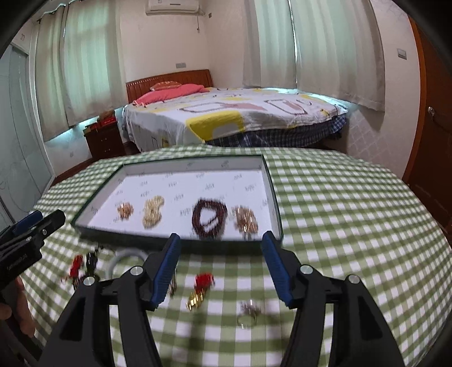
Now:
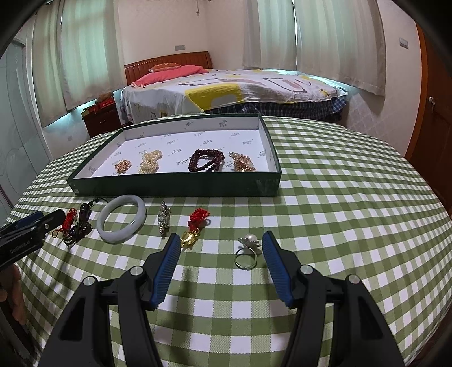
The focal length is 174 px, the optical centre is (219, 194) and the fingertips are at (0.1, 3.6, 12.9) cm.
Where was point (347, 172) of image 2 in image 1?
[348, 217]
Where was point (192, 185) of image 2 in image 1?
[196, 245]
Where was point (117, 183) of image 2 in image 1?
[122, 238]
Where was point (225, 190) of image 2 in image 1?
[228, 249]
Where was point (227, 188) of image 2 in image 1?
[230, 248]
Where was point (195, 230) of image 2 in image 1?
[201, 294]
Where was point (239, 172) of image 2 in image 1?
[242, 235]
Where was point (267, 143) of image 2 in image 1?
[270, 192]
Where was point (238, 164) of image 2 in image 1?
[241, 222]
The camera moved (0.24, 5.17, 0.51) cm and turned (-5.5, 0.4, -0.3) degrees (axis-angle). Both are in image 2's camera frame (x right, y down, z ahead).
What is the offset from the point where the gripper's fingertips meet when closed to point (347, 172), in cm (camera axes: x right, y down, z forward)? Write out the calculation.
Match in image 1: (348, 217)
Lens distortion: too large to triangulate
Depth ≈ 21.7 cm
Right of the camera ≈ 20.1 cm
Down from the camera ≈ -3.4 cm
Offset = (right, down, depth) - fingertips = (20.1, -3.4, 21.7) - (0.1, 3.6, 12.9) = (20.0, -7.0, 8.8) cm
If I closed now, would that point be between the fingertips? no
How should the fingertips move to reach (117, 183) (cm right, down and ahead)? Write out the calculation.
Match in image 1: (122, 238)
Lens distortion: too large to triangulate
Depth ≈ 19.7 cm
Right of the camera ≈ -13.3 cm
Down from the camera ≈ -1.3 cm
Offset = (right, down, depth) - fingertips = (-13.3, -1.3, 19.7) - (0.1, 3.6, 12.9) = (-13.4, -4.9, 6.8) cm
If I closed now, would that point be between the fingertips? no
